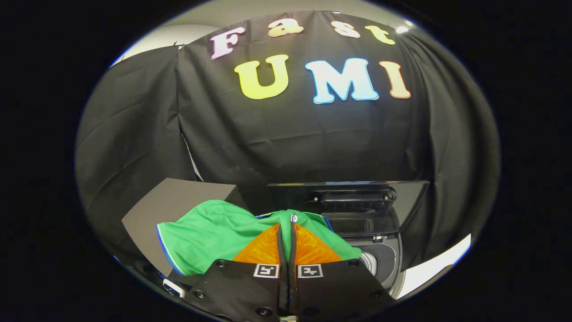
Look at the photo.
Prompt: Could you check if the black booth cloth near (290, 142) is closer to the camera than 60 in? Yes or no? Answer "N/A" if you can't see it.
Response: Yes.

